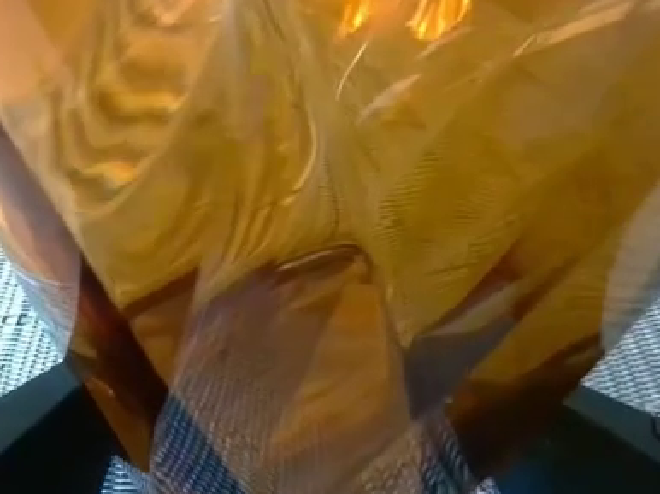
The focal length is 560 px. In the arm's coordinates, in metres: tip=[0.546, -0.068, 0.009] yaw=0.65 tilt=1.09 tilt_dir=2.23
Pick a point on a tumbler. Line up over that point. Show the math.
Tumbler: at (335, 238)
Spot straight below the gripper: (305, 375)
Offset right in the picture ≈ 0.001 m
Offset up in the picture ≈ -0.016 m, after correcting for the viewing angle (in raw pixels, the point is above the landing spot)
Picture right, in the arm's axes = (cos(yaw), sin(yaw)) = (cos(0.65), sin(0.65)) = (0.796, 0.605)
Picture up, in the arm's axes = (-sin(yaw), cos(yaw)) = (-0.605, 0.796)
Move = offset right * picture right + offset up * picture up = 0.001 * (0.796, 0.605) + (-0.016) * (-0.605, 0.796) = (0.010, -0.012) m
Target = tip + move = (0.546, -0.068) + (0.010, -0.012) = (0.556, -0.080) m
Distance to move = sqrt(0.010^2 + (-0.012)^2) = 0.016 m
Lined up to begin with (within 0.02 m)? 0.016 < 0.02, so yes
